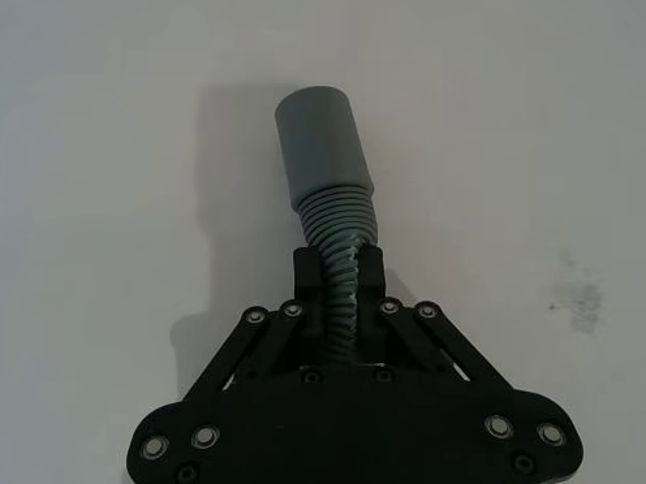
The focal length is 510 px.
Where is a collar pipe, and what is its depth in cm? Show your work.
Pixel: (321, 151)
Edges: (303, 230), (375, 215)
Span in pixels = √((375 − 303)² + (230 − 215)²) = 74 px
True span ≈ 2.5 cm
Depth = focal length × true span / span in pixels = 510 × 2.5 / 74 = 17.2 cm
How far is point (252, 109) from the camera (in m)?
0.217
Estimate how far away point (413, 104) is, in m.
0.215
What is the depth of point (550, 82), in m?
0.217
